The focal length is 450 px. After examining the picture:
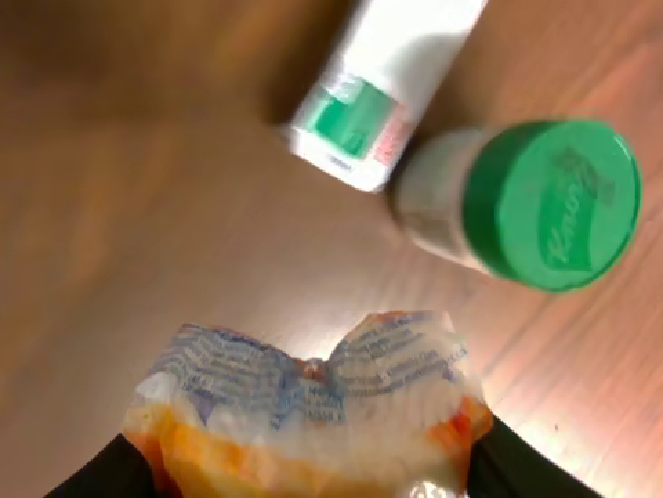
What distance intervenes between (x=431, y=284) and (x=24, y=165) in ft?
0.686

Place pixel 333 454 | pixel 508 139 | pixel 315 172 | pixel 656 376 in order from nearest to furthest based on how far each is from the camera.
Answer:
pixel 333 454 → pixel 508 139 → pixel 315 172 → pixel 656 376

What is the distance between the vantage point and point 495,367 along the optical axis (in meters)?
0.280

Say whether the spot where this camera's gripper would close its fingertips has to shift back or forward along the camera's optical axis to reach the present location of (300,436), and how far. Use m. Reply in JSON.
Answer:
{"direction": "back", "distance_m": 0.031}

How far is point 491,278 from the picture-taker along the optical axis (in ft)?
0.878

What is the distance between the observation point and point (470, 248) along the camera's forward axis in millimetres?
179

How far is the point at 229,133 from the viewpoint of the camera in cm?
20.7

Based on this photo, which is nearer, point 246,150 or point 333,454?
point 333,454

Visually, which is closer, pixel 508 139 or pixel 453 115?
pixel 508 139

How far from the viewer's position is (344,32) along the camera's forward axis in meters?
0.216

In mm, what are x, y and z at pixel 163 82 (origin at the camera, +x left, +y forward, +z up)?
(75, 194, 74)

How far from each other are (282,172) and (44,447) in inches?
6.90

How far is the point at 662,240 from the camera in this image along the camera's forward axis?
0.305m

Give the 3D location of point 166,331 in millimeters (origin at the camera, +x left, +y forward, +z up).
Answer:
(81, 214, -40)

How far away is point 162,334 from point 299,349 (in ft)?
0.231

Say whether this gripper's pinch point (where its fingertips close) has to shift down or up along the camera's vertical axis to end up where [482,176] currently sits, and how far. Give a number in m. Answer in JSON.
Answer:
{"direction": "up", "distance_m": 0.061}

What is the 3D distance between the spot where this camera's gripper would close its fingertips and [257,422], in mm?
32

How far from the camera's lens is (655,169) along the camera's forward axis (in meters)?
0.293

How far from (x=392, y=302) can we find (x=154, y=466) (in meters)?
0.198

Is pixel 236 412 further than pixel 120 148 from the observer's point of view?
No

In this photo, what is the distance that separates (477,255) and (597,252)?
4.4 centimetres

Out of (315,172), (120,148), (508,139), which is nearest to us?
(508,139)

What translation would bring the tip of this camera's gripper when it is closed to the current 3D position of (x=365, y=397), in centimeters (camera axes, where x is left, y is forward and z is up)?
(-1.2, -2.6, 1.2)

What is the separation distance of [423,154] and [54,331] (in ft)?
0.631

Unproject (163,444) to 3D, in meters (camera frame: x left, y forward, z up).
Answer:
(0.025, 0.065, -0.029)

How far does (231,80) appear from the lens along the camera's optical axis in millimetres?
204

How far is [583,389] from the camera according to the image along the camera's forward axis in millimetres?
307
